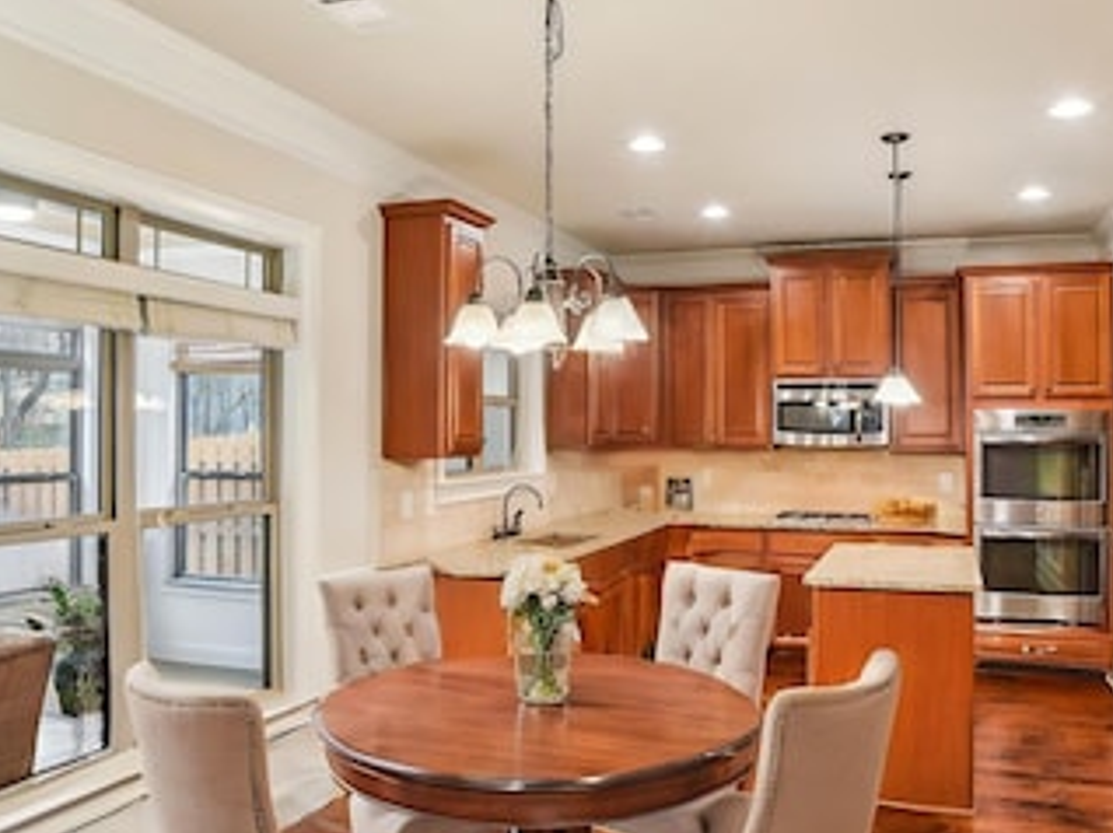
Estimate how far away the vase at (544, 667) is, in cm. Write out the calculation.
Edges: (532, 632), (532, 705)
True size ≈ 18.2 cm
Size in the image = 705 - 632 = 73 px
Focal length ≈ 1030 px
Distance from the camera = focal length × true size / size in the image = 1030 × 18.2 / 73 = 256.8 cm
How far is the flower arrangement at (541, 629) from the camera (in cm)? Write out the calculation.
Edges: (547, 553), (547, 705)
True size ≈ 37.7 cm
Size in the image = 705 - 553 = 152 px
Distance from the camera = focal length × true size / size in the image = 1030 × 37.7 / 152 = 255.5 cm
